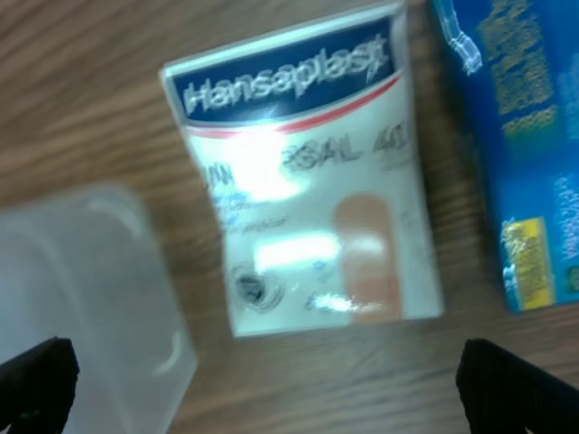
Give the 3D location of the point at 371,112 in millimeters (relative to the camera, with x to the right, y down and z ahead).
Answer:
(24, -32, 123)

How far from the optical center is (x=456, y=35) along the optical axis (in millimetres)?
124

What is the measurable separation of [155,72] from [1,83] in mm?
81

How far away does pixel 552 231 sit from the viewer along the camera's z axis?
0.14 meters

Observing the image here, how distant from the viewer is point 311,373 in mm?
205

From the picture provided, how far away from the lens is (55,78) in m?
0.18

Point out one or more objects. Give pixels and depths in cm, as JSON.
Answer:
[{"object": "white Hansaplast box", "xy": [309, 179], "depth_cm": 13.2}, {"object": "blue box", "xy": [546, 129], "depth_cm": 12.6}]

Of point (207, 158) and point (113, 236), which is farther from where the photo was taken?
point (113, 236)

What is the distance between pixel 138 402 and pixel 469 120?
0.23 meters

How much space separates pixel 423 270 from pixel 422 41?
8.4 cm

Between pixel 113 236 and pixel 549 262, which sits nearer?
pixel 549 262

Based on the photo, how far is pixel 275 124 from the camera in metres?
0.13

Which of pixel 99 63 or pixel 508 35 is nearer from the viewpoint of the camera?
pixel 508 35

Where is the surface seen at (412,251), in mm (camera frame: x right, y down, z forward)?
(41, 12, 139)

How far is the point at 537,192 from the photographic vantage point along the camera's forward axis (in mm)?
132

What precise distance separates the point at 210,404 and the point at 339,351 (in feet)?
0.27

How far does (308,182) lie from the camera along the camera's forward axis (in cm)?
13.2

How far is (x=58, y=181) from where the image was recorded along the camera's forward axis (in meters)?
0.19
